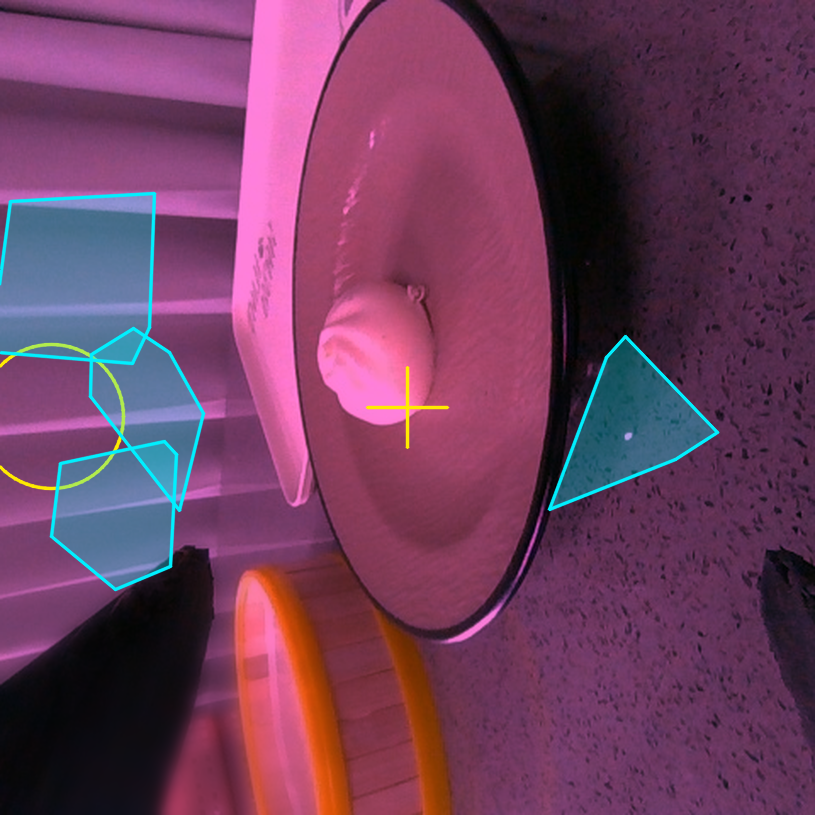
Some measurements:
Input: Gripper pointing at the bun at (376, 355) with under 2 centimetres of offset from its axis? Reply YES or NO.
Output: NO
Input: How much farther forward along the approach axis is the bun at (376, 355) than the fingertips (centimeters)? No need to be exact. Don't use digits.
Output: fifteen centimetres
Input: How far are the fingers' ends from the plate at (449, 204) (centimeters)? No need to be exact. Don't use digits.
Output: eighteen centimetres
